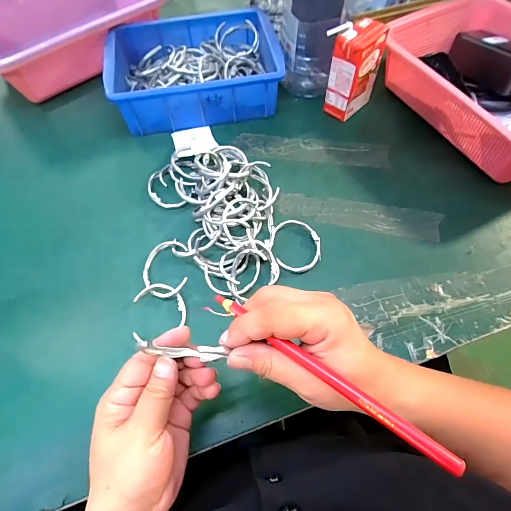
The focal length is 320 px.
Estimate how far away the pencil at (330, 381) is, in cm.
19.3
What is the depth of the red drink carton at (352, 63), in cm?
45.1
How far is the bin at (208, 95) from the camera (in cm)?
49.0
